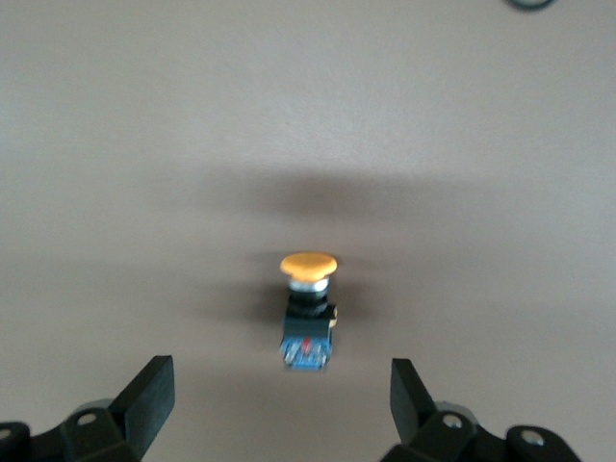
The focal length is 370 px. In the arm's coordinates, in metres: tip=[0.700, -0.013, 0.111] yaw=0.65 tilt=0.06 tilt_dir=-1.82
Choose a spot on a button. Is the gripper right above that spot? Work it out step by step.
Button: pixel (308, 312)
Where the gripper would land: (300, 296)
Error right in the picture ≈ 0.006 m
Error up in the picture ≈ -0.011 m
Picture right, in the arm's axes = (cos(yaw), sin(yaw)) = (cos(0.65), sin(0.65)) = (0.796, 0.605)
Picture up, in the arm's axes = (-sin(yaw), cos(yaw)) = (-0.605, 0.796)
Move = error right × picture right + error up × picture up = 0.006 × (0.796, 0.605) + (-0.011) × (-0.605, 0.796) = (0.011, -0.005) m
Target = tip + move = (0.700, -0.013) + (0.011, -0.005) = (0.711, -0.018) m
Distance to move = √(0.011² + (-0.005)²) = 0.012 m
Lined up (within 0.02 m)? 0.012 < 0.02, so yes
